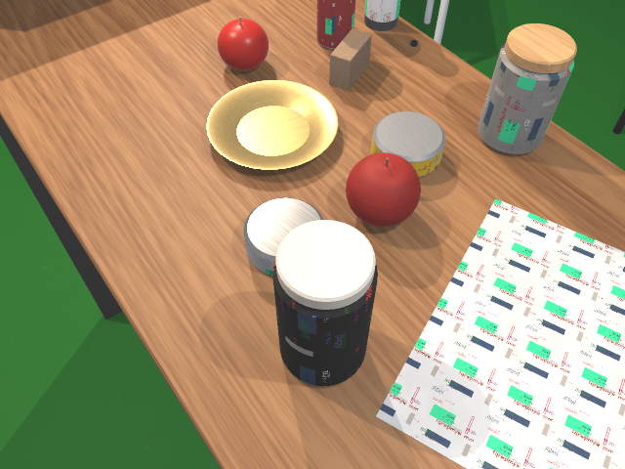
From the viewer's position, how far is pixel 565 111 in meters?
2.15

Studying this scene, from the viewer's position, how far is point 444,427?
0.51 meters

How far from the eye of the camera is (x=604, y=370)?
1.787 ft

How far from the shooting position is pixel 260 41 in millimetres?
773

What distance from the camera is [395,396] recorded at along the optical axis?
53.0cm

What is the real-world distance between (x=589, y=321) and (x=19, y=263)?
5.361 feet

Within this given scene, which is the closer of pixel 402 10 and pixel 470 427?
pixel 470 427

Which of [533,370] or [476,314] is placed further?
[476,314]

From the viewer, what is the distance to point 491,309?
58.4 centimetres

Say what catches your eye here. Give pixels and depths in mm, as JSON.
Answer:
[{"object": "can", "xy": [410, 140], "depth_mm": 680}]

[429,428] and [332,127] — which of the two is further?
[332,127]

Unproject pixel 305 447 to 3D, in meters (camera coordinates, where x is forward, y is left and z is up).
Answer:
(0.502, 0.006, -0.183)

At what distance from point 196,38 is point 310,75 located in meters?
0.19

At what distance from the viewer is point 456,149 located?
720mm

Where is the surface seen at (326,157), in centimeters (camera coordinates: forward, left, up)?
(71.2, -1.7, 9.3)

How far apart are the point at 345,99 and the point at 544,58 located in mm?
259

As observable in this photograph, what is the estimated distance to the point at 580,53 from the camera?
7.752 ft

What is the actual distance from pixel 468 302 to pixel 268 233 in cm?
21.4
